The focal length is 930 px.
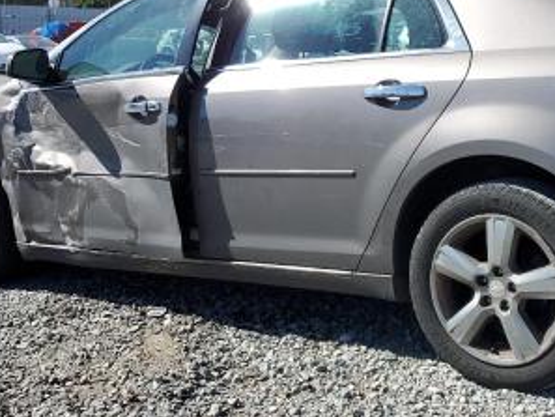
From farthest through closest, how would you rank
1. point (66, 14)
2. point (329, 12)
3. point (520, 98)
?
point (66, 14) > point (329, 12) > point (520, 98)

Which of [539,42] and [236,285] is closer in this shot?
[539,42]

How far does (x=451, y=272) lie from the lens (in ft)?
10.8

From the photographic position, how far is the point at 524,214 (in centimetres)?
311

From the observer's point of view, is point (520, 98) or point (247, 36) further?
point (247, 36)

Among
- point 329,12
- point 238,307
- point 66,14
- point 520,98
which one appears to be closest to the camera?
point 520,98

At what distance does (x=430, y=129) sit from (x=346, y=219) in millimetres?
519

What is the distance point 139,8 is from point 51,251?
48.8 inches

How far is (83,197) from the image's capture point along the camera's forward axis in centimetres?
441

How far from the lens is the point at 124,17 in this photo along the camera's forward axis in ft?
15.0

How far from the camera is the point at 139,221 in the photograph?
13.7 ft

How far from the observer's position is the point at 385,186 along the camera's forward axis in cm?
342

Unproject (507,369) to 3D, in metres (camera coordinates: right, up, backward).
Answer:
(0.82, -0.57, -3.24)

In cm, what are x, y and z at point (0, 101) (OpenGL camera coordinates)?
(-139, 54, -493)

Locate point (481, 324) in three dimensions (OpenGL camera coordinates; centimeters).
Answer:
(73, -42, -329)

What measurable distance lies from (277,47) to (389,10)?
20.9 inches

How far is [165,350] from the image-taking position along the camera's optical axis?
3.97m

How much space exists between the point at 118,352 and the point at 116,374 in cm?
26

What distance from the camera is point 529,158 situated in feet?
10.1

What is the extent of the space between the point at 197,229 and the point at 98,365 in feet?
2.27

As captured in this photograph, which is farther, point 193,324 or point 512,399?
point 193,324

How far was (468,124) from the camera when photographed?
319 cm

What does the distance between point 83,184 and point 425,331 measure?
71.4 inches
